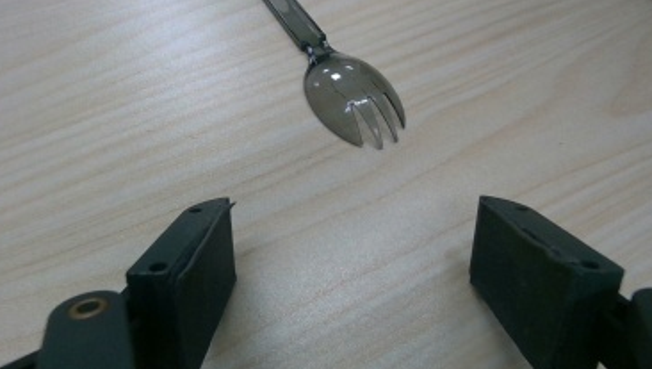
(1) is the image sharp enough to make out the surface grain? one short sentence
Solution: Yes, the grain is visible, though the image is a bit soft.
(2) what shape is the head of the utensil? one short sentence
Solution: It's a rounded, spoon-like bowl with prongs at the tip.
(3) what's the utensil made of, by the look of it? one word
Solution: Plastic
(4) nearer the camera? pixel (52, 49) or pixel (246, 295)
Solution: It looks like pixel (246, 295) is nearer.
